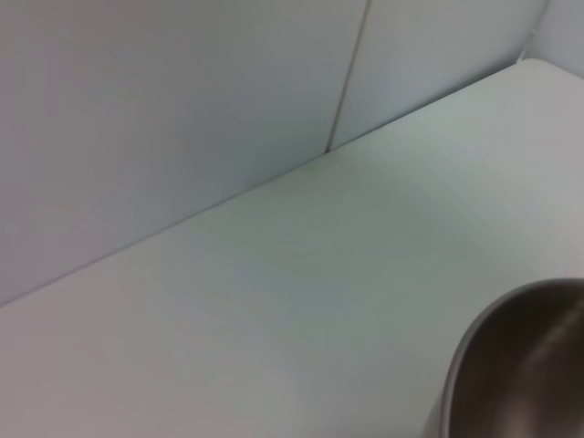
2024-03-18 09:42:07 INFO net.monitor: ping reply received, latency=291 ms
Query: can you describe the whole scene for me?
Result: a mostly empty whitish surface runs up against pale grey panels with a thin seam between them. a round, dark object is partly cut off at the lower right. the rest of the view is plain.
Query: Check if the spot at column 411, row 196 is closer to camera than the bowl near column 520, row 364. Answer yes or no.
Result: no
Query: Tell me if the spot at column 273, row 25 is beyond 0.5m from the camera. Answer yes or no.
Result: no
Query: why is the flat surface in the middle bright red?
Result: it isn't red, it's a plain whitish surface.
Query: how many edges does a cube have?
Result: 12 edges
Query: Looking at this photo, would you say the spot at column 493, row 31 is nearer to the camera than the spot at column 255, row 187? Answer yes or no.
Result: no
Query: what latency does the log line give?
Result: 291 ms
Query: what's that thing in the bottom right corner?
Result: a round, dark-looking cup or bowl
